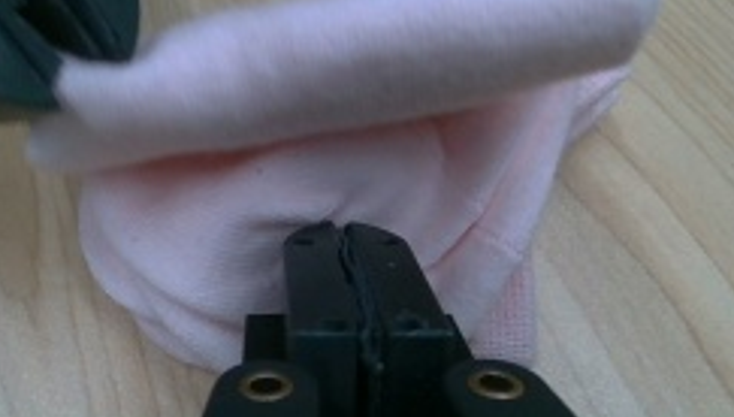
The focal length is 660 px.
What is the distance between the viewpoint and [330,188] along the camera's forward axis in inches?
3.62

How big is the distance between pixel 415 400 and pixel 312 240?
30 millimetres

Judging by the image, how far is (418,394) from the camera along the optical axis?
63 millimetres

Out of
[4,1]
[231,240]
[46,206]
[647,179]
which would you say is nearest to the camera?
[4,1]

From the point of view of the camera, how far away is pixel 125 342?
4.21 inches

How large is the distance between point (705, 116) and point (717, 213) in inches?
0.92

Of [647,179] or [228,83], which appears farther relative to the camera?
[647,179]

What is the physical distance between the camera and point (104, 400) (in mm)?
102

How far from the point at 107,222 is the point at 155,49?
3.0cm

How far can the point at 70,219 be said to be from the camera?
0.379ft

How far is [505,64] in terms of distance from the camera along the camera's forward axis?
0.077 metres

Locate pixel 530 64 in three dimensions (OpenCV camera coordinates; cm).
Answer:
(1.8, -1.6, 7.7)

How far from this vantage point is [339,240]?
8.9 cm

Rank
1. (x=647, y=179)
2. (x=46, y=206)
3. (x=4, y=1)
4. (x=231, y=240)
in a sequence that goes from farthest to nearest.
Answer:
(x=647, y=179) > (x=46, y=206) > (x=231, y=240) > (x=4, y=1)

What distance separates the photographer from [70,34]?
76mm

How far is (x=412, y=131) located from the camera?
0.319ft

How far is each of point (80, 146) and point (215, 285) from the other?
2.6cm

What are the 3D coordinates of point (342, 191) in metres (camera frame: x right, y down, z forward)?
(-0.004, -0.002, 0.093)

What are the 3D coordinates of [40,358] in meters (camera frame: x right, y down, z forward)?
(-0.055, 0.025, 0.103)

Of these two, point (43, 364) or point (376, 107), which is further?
point (43, 364)

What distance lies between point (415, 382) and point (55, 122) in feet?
0.167

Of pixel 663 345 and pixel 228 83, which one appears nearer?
pixel 228 83

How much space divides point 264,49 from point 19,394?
0.231ft
